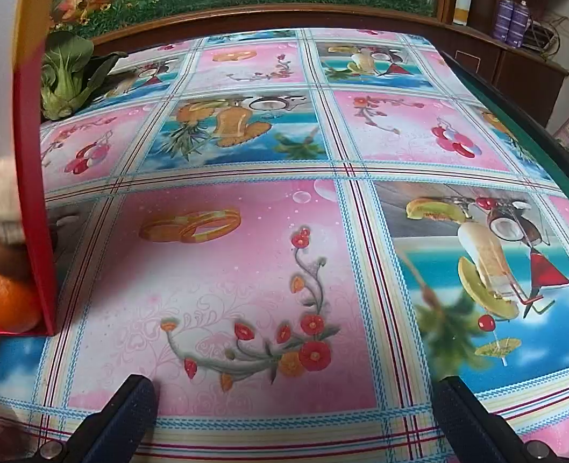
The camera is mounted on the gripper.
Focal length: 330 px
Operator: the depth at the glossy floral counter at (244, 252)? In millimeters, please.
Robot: 151 millimeters
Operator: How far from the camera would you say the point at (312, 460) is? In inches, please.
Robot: 3.4 inches
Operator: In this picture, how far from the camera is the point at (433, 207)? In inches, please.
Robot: 6.8 inches
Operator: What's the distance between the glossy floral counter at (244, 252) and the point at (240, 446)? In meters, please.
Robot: 0.085 meters
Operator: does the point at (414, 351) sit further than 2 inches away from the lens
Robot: Yes
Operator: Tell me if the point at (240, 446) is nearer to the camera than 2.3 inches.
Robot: No
